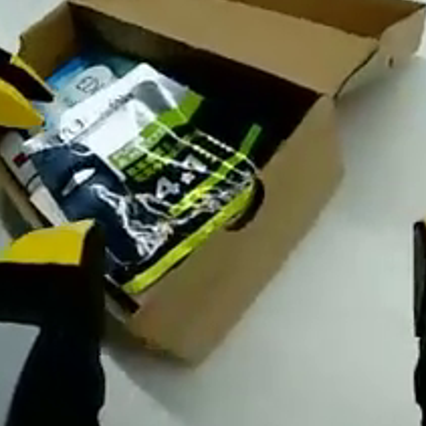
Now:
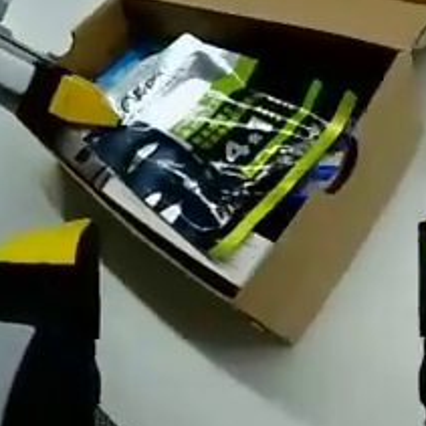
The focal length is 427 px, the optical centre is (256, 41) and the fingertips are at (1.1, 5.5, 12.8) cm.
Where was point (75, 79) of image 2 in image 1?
[0, 86]
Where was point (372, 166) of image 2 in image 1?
[281, 207]
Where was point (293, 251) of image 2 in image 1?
[193, 280]
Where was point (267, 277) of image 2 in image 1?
[165, 302]
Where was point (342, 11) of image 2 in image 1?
[280, 41]
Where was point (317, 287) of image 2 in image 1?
[222, 317]
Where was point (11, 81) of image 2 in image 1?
out of view
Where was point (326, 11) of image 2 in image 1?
[263, 40]
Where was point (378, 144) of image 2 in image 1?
[288, 186]
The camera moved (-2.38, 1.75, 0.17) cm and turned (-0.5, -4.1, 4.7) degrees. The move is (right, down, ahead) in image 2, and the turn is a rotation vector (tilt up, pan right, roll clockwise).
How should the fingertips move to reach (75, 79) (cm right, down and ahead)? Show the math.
Match in image 1: (0, 86)
Lens distortion: too large to triangulate
Estimated depth ~ 26.1 cm
Right of the camera ~ -11.9 cm
Down from the camera ~ 2.5 cm
From the fingertips = (right, down, depth) - fingertips = (-11.9, 2.5, 26.1) - (1.1, 5.5, 12.8) = (-13.0, -3.0, 13.3) cm
Is that point where the fingertips would close? no
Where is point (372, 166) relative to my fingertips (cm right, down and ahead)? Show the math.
Match in image 1: (281, 207)
Lens distortion: too large to triangulate
Estimated depth ~ 20.5 cm
Right of the camera ~ 5.9 cm
Down from the camera ~ 6.4 cm
From the fingertips = (right, down, depth) - fingertips = (5.9, 6.4, 20.5) - (1.1, 5.5, 12.8) = (4.8, 0.9, 7.7) cm
Is that point where the fingertips would close? no
